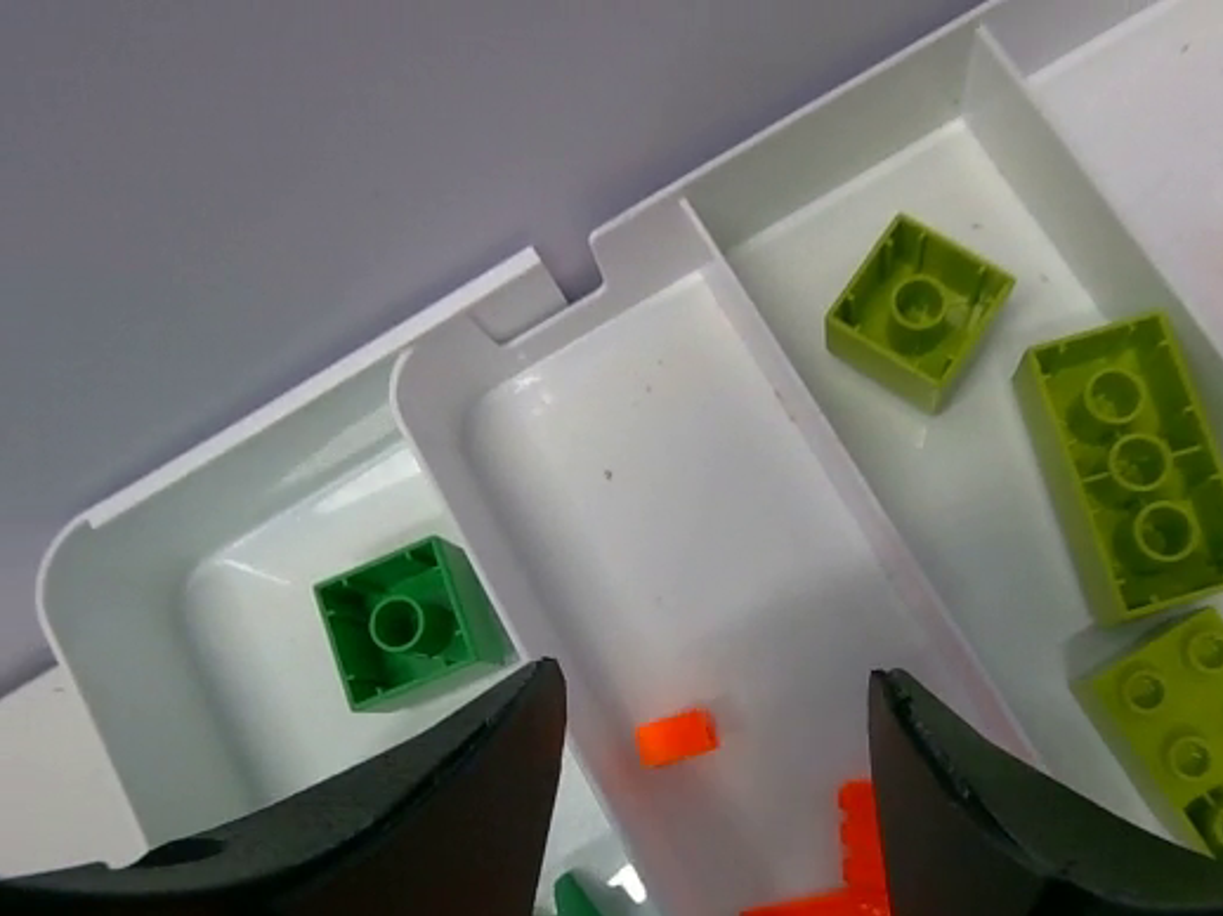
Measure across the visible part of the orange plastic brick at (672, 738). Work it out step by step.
Actual span ≈ 1.9 cm
Opposite edges: (638, 750), (714, 726)
Apparent span = √((714 - 638)² + (750 - 726)²) = 80 px
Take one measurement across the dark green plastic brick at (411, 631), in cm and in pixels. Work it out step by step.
Actual span ≈ 3.4 cm
Opposite edges: (380, 557), (437, 692)
Apparent span = √((437 - 380)² + (692 - 557)²) = 147 px
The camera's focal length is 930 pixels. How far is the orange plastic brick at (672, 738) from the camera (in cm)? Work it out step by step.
Depth = focal length × actual span / apparent span = 930 × 1.9 / 80 = 22.1 cm
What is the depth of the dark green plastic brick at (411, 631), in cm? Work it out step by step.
Depth = focal length × actual span / apparent span = 930 × 3.4 / 147 = 21.5 cm
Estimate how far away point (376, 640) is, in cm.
21.2
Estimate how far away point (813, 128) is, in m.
0.21
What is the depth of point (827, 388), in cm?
23.1
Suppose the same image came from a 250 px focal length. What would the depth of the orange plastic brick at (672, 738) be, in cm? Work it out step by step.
Depth = focal length × actual span / apparent span = 250 × 1.9 / 80 = 5.9 cm
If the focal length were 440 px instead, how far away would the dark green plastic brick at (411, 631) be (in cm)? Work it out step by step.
Depth = focal length × actual span / apparent span = 440 × 3.4 / 147 = 10.2 cm
